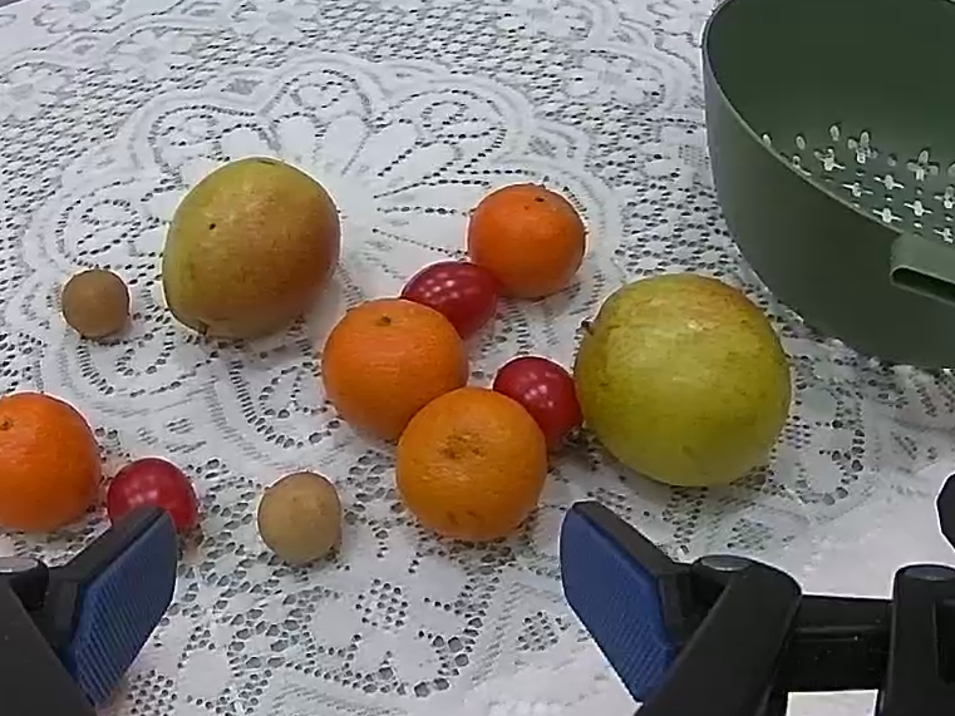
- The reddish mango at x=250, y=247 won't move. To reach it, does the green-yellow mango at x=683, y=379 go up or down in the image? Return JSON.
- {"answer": "up"}
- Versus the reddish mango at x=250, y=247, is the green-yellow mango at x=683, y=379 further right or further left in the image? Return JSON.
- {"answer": "right"}
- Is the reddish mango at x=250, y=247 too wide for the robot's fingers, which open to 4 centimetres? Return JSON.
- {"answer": true}
